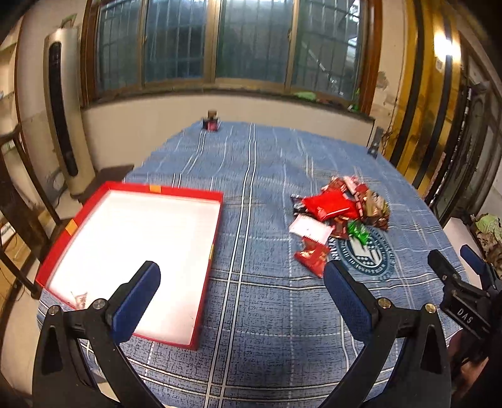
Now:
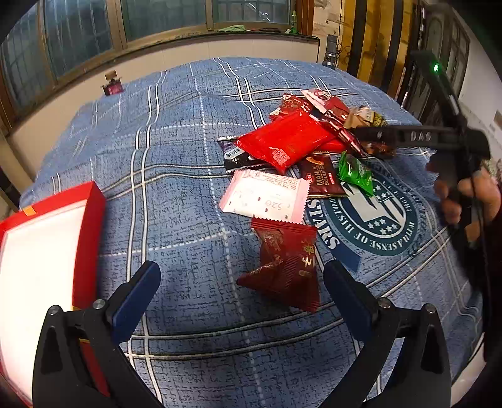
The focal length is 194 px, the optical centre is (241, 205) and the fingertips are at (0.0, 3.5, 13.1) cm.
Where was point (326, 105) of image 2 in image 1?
[356, 189]
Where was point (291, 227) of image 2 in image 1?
[319, 244]
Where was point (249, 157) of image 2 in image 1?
[306, 209]
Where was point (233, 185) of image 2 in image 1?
[296, 221]
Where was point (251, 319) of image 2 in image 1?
[294, 275]
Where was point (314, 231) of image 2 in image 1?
[329, 250]
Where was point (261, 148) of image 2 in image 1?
[313, 206]
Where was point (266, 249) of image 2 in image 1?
[307, 248]
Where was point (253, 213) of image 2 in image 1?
[303, 234]
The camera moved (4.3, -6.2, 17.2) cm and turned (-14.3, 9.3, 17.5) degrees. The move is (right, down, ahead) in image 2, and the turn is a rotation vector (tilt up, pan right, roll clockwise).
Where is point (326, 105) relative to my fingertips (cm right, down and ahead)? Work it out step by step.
Same point in image 1: (356, 189)
Lens distortion: too large to triangulate
Depth by eye ≈ 25.3 cm
Right of the camera ≈ 13.2 cm
Down from the camera ≈ -15.7 cm
From the fingertips = (right, down, depth) − fingertips = (13.2, -15.7, 25.3) − (0.0, 3.5, 13.1) = (13.2, -19.2, 12.2) cm
Between the fingers? no
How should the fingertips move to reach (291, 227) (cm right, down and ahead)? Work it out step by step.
Same point in image 1: (319, 244)
Lens distortion: small
Without the rotation = (319, 244) rotated by (14.3, -9.3, -17.5) degrees = (285, 176)
Shift in y = 176 − 227 = -51 px
Pixels from centre = 176 − 205 = -29 px
Depth = (focal length × move down − pixels from centre × move ahead) / shift = (194 × (-6.2) − (-29) × 17.2) / (-51) = (-1202.8 − (-498.8)) / (-51) = -704 / (-51) = 13.8 cm
Right of the camera = (x − centre x) × depth / focal length = (291 − 241) × 13.8 / 194 = 3.6 cm
Down from the camera = (y − centre y) × depth / focal length = (227 − 205) × 13.8 / 194 = 1.6 cm
From the fingertips = (right, down, depth) − fingertips = (3.6, 1.6, 13.8) − (0.0, 3.5, 13.1) = (3.6, -1.9, 0.7) cm
Between the fingers? maybe
